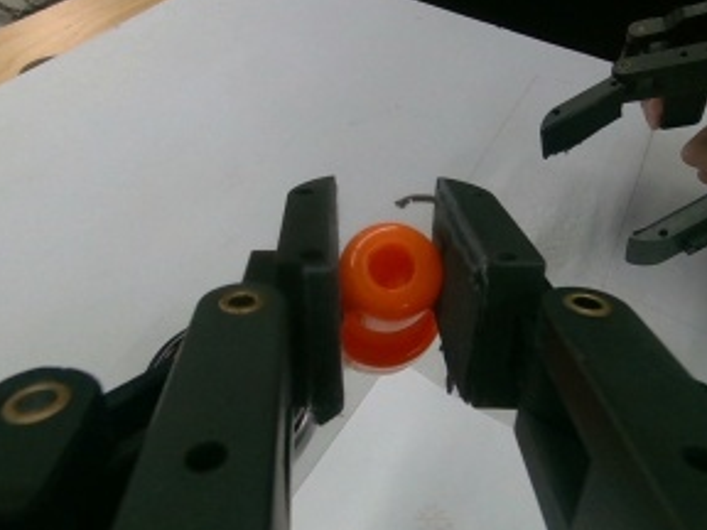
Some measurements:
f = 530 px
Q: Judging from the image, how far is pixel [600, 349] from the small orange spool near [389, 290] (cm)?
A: 4.3
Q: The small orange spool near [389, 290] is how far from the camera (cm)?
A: 10.2
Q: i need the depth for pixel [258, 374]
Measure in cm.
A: 6.4
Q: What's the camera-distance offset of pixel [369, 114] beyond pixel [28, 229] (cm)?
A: 9.3
